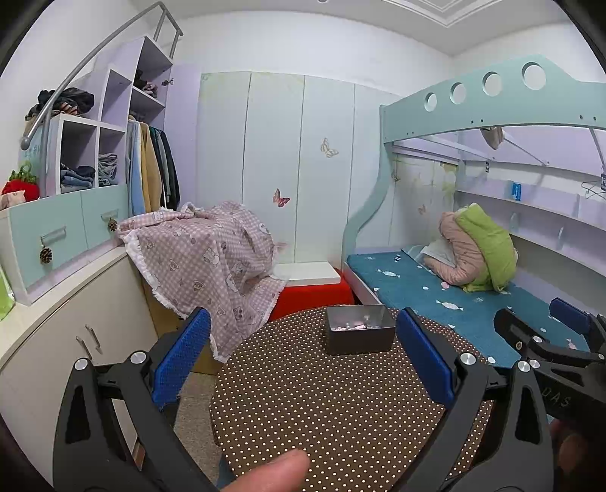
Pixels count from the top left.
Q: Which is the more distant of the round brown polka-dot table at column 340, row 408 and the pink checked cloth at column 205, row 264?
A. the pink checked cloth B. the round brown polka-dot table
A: A
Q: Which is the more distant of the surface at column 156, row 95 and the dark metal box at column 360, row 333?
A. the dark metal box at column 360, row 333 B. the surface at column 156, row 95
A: B
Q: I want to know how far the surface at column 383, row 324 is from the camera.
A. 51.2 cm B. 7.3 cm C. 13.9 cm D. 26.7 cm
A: A
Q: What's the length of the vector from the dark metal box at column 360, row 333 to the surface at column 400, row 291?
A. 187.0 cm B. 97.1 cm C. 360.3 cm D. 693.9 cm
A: B
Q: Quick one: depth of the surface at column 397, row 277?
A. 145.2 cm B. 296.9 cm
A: A
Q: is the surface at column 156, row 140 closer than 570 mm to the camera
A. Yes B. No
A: B
